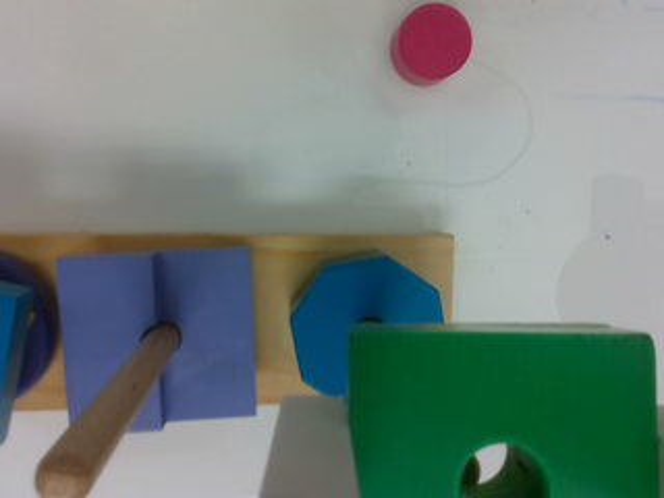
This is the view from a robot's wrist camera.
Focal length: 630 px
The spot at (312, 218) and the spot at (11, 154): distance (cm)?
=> About 15.2 cm.
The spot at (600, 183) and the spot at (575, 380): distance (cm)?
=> About 25.9 cm.
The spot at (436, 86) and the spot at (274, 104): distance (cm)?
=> About 8.3 cm.
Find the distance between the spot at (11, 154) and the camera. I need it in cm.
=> It's roughly 31.7 cm from the lens.
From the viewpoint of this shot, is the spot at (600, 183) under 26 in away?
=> Yes
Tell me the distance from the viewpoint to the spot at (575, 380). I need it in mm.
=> I'd estimate 106 mm.
